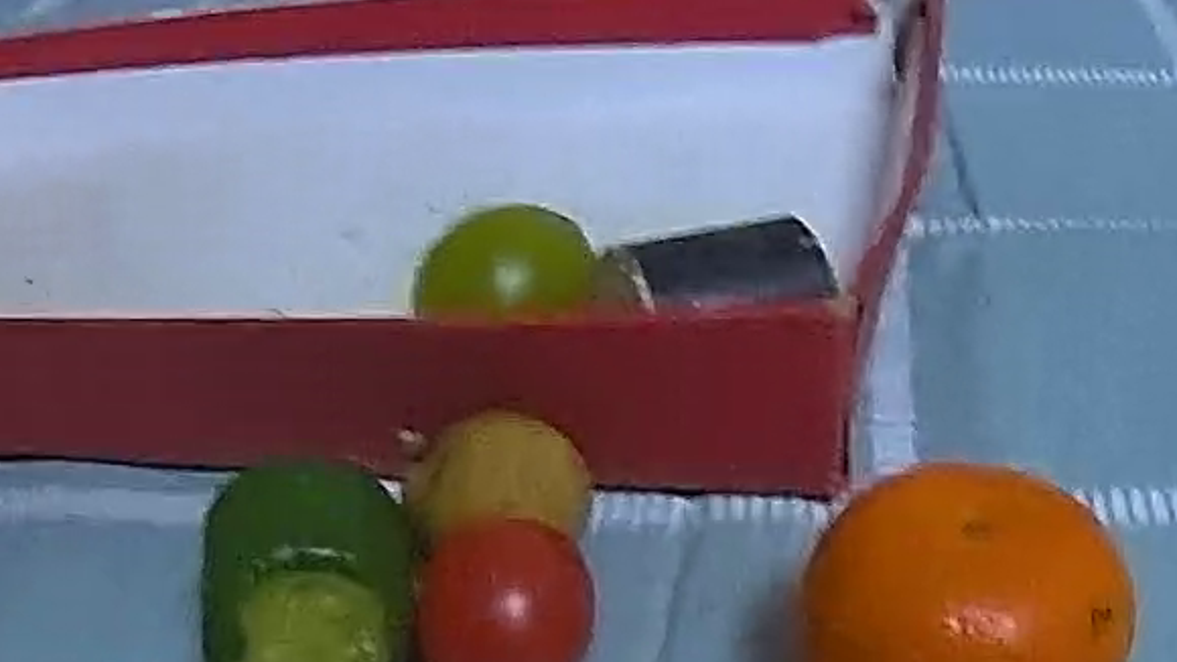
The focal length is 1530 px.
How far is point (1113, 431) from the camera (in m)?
0.251
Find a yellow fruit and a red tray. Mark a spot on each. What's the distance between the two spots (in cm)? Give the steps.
Yellow fruit: pixel (506, 472), depth ~ 22.1 cm
Red tray: pixel (222, 376), depth ~ 25.5 cm
Offset in the image plane ~ 5.2 cm
Depth offset = 25.5 - 22.1 = 3.4 cm
Straight-line distance = sqrt(offset in the image plane**2 + depth offset**2) = sqrt(5.2**2 + 3.4**2) = 6.2 cm
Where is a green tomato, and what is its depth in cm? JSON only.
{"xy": [506, 265], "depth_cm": 26.6}
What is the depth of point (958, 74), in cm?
40.8
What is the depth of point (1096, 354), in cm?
27.3
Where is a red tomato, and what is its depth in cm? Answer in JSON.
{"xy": [506, 614], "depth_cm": 20.0}
